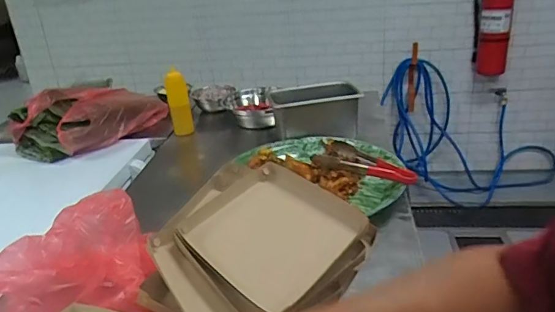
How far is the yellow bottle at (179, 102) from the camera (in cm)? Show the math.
Endpoints: (172, 68), (186, 135)
Real size ≈ 23.0 cm
Apparent size = √((186 − 172)² + (135 − 68)²) = 68 px
Focal length ≈ 460 px
Distance from the camera = focal length × real size / apparent size = 460 × 23.0 / 68 = 155.6 cm
